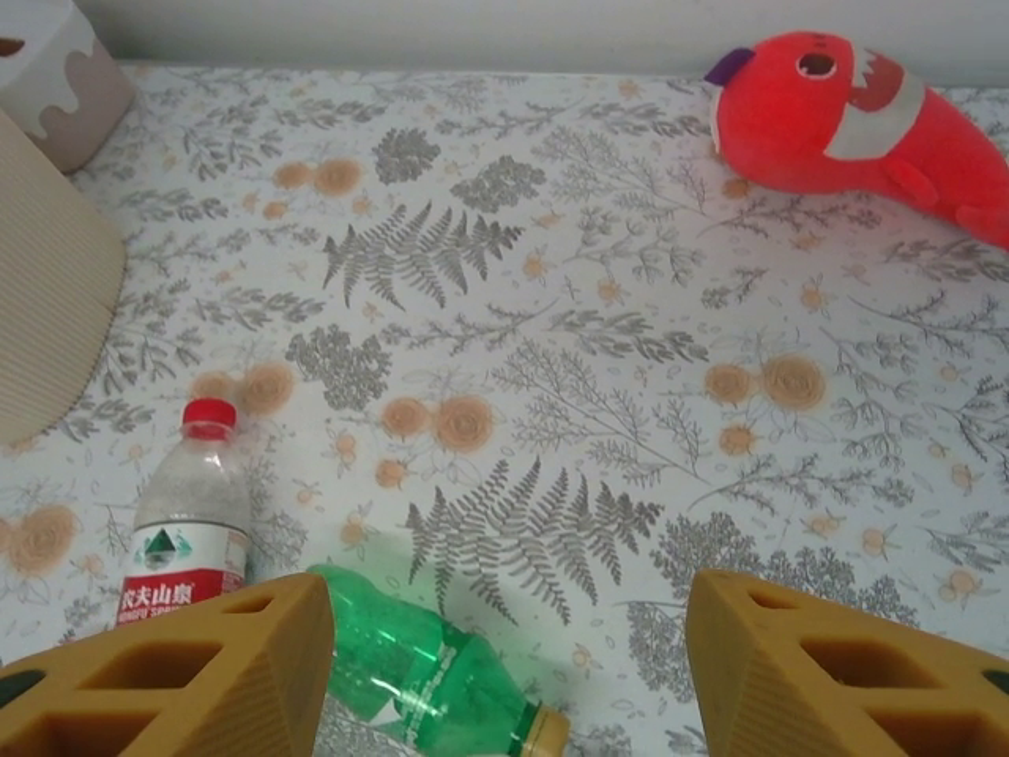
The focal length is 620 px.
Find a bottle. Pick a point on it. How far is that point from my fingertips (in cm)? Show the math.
Where the fingertips would meet: pixel (509, 603), depth ≈ 9.4 cm
Bottle: pixel (194, 508), depth ≈ 35.3 cm
Forward = object depth − fingertip depth = 35.3 − 9.4 = 25.9 cm
Right of the fingertips ≈ -17.9 cm
Down from the fingertips ≈ 4.1 cm
Total distance = √(forward² + right² + down²) = √(25.9² + (-17.9)² + 4.1²) = 31.7 cm
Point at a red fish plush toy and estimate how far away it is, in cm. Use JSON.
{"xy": [817, 114], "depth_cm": 38.0}
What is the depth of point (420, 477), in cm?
40.1
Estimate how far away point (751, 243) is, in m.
0.448
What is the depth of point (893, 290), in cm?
41.9
